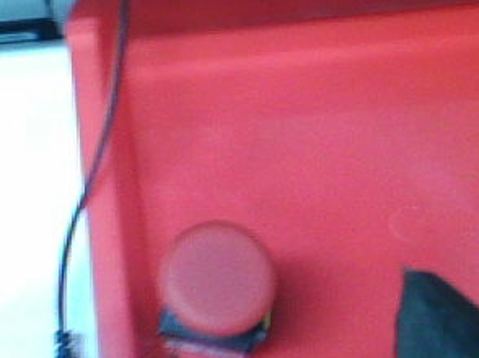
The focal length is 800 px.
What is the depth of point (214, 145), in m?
0.363
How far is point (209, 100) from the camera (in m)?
0.371
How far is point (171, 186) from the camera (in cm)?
35.4
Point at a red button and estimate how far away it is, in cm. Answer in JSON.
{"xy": [217, 272], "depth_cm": 26.0}
